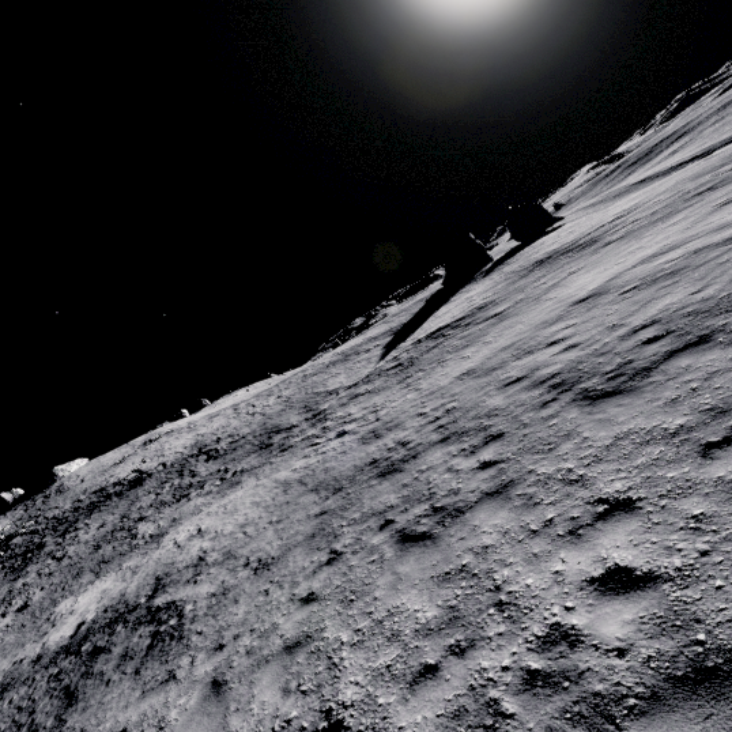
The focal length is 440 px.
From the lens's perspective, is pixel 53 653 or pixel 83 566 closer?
pixel 53 653

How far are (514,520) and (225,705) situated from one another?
5.28 metres

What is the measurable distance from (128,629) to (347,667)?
1097 cm

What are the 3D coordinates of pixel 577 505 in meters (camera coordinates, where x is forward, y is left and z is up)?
(5.70, -2.71, -1.77)

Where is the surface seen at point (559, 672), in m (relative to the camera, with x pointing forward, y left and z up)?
(3.94, -1.68, -2.64)

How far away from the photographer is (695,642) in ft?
11.3

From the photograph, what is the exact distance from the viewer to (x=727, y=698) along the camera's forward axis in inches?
119

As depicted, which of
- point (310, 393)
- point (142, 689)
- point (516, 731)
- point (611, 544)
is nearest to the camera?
point (516, 731)

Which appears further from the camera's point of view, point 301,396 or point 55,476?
point 55,476

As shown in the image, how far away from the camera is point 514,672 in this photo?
4.23 m

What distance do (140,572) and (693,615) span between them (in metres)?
20.9

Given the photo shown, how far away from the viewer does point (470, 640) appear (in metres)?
4.93

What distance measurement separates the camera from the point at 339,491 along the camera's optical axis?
13215 mm

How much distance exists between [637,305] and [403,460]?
7.17m

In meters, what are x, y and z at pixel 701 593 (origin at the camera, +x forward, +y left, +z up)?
(3.72, -2.77, -1.87)

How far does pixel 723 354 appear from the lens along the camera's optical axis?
651 cm

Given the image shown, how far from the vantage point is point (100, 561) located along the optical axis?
2624 centimetres

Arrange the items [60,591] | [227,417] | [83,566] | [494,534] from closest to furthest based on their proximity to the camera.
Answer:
1. [494,534]
2. [60,591]
3. [83,566]
4. [227,417]

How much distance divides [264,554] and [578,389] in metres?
9.26

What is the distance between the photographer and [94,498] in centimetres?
4541

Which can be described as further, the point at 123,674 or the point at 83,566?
the point at 83,566

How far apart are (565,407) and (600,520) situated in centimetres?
353

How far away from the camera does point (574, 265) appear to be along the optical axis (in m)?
21.5
